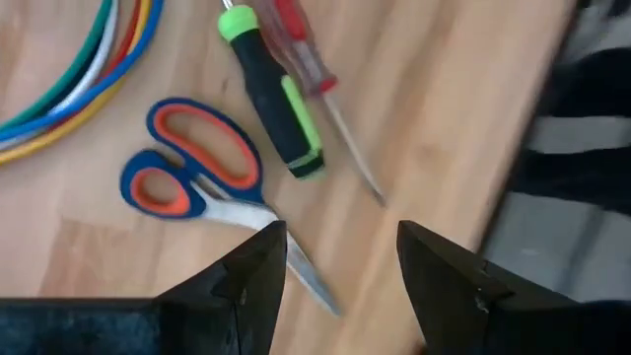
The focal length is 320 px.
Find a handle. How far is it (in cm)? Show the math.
Location: (148, 163)
Endpoints: (125, 166), (200, 214)
Span in pixels = √((200 − 125)² + (214 − 166)²) = 89 px
Physical span ≈ 5.4 cm
Distance = focal length × physical span ÷ span in pixels = 320 × 5.4 ÷ 89 = 19.4 cm
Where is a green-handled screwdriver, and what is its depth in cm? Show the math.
Location: (272, 90)
Endpoints: (249, 97), (289, 77)
Span in pixels = √((289 − 249)² + (97 − 77)²) = 45 px
Physical span ≈ 2.7 cm
Distance = focal length × physical span ÷ span in pixels = 320 × 2.7 ÷ 45 = 19.2 cm
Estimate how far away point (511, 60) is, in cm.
26.2
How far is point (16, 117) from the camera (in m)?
0.178
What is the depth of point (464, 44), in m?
0.247
